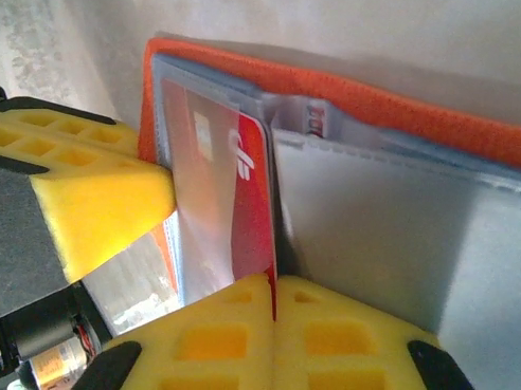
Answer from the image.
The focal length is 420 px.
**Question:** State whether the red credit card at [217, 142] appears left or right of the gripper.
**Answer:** Left.

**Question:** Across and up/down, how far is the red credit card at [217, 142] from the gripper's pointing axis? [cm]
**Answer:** Left: 1.3 centimetres, then up: 2.9 centimetres.

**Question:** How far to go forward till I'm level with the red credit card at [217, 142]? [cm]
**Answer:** Approximately 2.0 centimetres.

